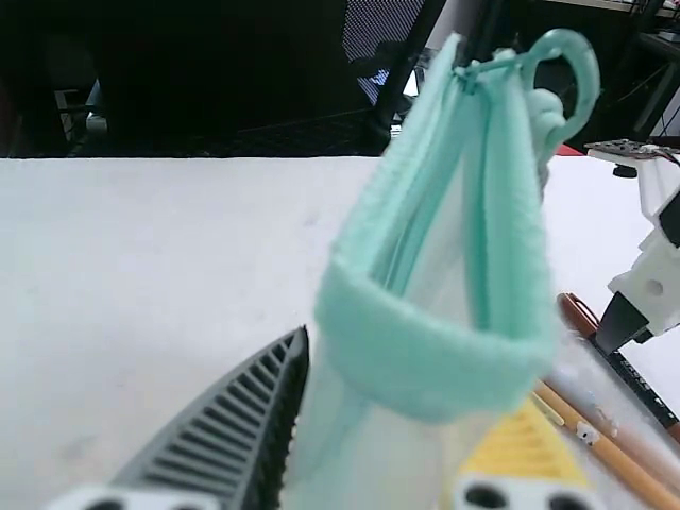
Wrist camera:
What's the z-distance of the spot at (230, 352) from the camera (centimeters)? ~28.2 centimeters.
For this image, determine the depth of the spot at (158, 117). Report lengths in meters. ~0.675 meters.
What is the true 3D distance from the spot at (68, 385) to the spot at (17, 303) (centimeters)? ~6.7 centimeters.
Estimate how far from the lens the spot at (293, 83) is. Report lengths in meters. ~0.682 meters.
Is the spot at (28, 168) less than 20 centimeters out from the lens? No.
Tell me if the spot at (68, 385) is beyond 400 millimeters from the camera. No.
